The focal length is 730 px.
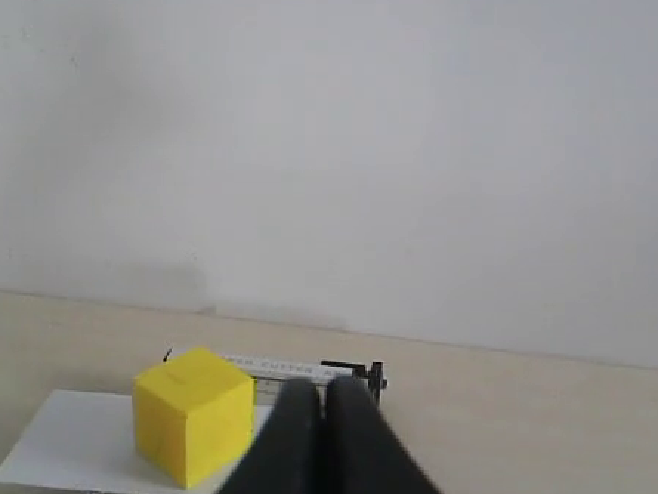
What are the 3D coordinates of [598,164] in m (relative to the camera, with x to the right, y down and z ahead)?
(0.246, -0.075, 0.668)

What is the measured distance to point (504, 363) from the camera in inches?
29.16

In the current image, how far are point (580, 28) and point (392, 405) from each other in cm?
36.7

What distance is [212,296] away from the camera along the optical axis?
30.97 inches

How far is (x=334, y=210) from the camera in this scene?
725 mm

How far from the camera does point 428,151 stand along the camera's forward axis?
68.6 cm

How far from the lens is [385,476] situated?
0.283 feet

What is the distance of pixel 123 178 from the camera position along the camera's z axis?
74.5cm

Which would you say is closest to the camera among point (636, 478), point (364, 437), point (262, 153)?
point (364, 437)

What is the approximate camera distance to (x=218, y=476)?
513 mm

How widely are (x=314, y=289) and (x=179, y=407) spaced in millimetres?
300

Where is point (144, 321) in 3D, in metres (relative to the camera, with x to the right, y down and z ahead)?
(-0.197, 0.079, 0.779)

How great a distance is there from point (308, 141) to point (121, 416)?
0.301 meters

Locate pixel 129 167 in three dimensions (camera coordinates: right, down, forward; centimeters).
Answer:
(-20.3, -8.0, 73.9)

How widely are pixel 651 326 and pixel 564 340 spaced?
0.083m

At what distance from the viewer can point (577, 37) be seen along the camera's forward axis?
0.626 metres

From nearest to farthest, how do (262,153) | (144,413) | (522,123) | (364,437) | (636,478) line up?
(364,437) < (144,413) < (636,478) < (522,123) < (262,153)

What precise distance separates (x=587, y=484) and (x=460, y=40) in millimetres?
383

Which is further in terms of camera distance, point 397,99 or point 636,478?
point 397,99

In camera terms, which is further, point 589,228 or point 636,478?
point 589,228

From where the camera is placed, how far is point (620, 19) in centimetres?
61.6

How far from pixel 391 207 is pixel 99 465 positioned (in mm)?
353
